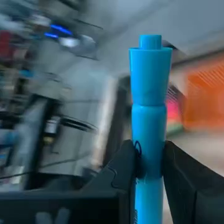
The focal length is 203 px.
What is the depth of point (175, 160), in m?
0.08
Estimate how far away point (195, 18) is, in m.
1.72
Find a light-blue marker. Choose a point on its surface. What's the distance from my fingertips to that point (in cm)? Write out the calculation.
Where the fingertips would meet: pixel (148, 147), depth ≈ 10.9 cm
Light-blue marker: pixel (150, 112), depth ≈ 8.5 cm
Forward = object depth - fingertip depth = 8.5 - 10.9 = -2.4 cm
Right of the fingertips ≈ -0.1 cm
Down from the fingertips ≈ -1.9 cm
Total distance = sqrt(forward^2 + right^2 + down^2) = sqrt((-2.4)^2 + (-0.1)^2 + (-1.9)^2) = 3.1 cm
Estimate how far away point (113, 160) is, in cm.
8.1
